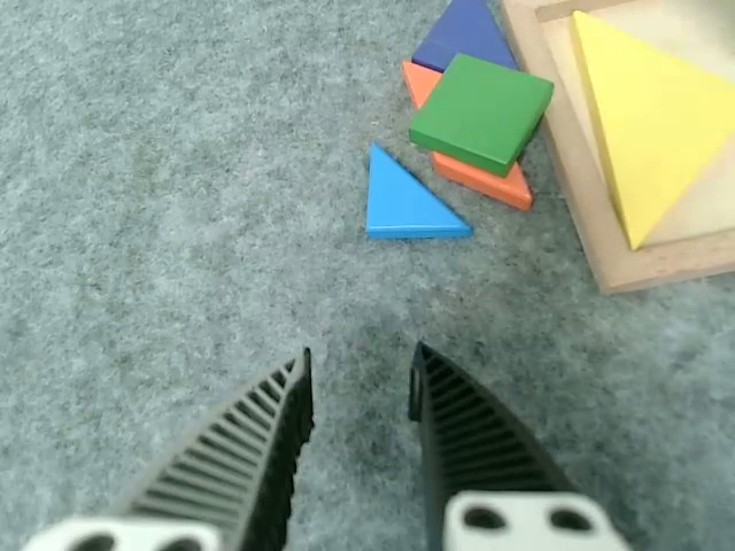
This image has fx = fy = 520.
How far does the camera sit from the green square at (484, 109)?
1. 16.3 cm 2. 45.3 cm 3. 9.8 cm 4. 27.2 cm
1
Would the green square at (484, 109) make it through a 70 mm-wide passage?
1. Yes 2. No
1
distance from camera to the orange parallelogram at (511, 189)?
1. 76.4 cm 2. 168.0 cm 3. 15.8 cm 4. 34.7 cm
3
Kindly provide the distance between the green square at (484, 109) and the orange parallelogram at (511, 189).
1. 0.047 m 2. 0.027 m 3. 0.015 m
2
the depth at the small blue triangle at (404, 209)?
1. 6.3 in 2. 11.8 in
1
